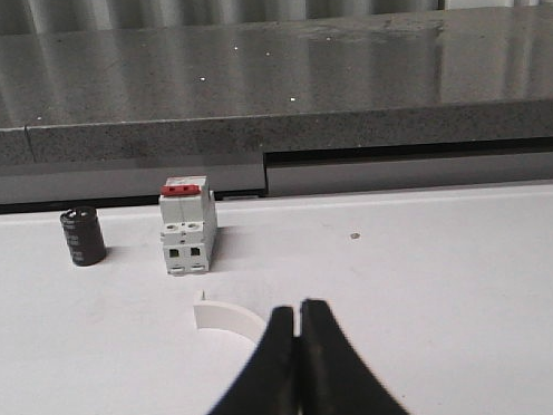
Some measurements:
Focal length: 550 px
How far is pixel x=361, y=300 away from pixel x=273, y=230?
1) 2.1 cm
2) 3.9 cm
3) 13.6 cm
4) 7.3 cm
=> 3
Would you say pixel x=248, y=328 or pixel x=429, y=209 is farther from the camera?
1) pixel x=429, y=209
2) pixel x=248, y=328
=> 1
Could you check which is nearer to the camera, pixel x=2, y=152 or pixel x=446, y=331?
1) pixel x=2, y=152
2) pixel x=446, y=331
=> 2
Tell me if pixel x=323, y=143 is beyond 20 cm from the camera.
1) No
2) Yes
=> 2
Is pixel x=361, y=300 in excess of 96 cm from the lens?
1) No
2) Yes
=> 1
